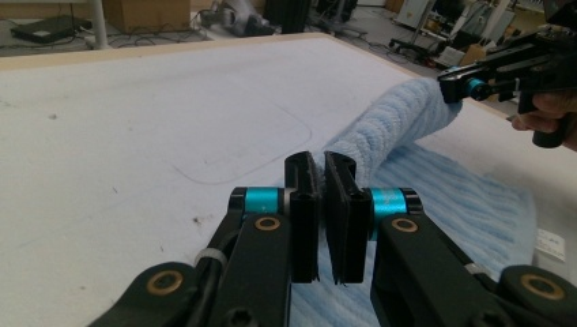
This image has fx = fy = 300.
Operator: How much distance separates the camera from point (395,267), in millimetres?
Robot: It's about 63 millimetres away.
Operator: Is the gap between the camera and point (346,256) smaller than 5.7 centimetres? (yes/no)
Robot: No.
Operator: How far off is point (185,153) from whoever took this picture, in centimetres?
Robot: 23.5 centimetres or so.
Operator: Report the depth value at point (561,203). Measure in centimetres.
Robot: Depth: 30.3 centimetres.
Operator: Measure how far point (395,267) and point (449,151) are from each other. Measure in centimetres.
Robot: Just about 32.2 centimetres.
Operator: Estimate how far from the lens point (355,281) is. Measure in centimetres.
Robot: Estimated at 8.1 centimetres.
